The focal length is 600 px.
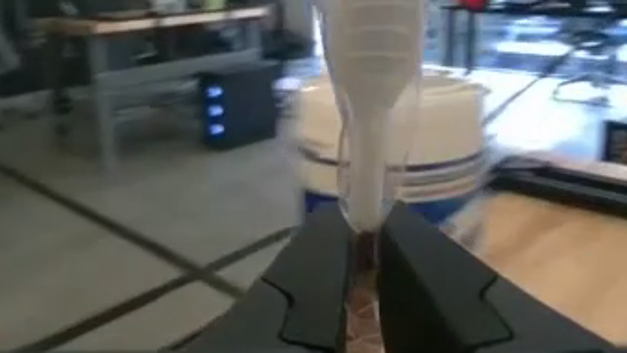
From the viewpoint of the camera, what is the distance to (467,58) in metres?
4.644

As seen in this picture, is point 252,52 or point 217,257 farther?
point 252,52

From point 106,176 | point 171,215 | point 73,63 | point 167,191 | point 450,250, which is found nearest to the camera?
point 450,250

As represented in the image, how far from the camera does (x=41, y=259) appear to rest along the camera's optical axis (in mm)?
2576

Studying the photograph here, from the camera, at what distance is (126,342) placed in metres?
2.005

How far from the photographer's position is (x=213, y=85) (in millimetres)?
3790

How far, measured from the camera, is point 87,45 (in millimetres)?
3499

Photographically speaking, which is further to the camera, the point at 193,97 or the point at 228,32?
the point at 193,97

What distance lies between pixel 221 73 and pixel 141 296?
72.67 inches

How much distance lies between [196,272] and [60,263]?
60.8cm

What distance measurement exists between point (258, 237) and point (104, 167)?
1465 millimetres

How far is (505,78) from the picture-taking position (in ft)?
14.599

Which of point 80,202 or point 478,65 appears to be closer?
point 80,202

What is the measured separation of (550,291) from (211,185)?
115.88 inches

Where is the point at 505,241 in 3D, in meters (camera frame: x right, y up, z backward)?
(0.196, -0.065, -0.621)

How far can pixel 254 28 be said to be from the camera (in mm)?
4193

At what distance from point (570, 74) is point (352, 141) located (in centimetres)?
447.4

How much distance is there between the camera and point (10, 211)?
3.094m

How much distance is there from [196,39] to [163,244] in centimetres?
174.9

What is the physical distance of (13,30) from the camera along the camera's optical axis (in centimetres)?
414.1

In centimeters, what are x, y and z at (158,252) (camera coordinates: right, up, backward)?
(-67.1, -32.2, -261.7)

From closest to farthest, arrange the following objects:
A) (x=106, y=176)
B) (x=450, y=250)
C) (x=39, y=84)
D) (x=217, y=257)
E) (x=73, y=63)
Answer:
(x=450, y=250) → (x=217, y=257) → (x=106, y=176) → (x=73, y=63) → (x=39, y=84)

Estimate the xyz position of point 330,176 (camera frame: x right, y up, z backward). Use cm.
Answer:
(0.8, 0.1, -30.6)
